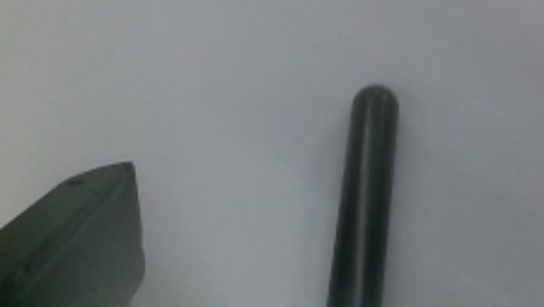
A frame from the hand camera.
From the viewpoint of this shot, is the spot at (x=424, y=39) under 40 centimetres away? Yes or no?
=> yes
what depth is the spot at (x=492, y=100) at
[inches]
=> approx. 7.2 inches
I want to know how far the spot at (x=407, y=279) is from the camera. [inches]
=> approx. 6.6 inches
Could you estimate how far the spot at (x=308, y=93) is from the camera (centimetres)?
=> approx. 19.6 centimetres
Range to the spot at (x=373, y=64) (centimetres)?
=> approx. 19.6 centimetres
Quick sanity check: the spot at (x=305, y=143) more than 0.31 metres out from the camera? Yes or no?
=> no
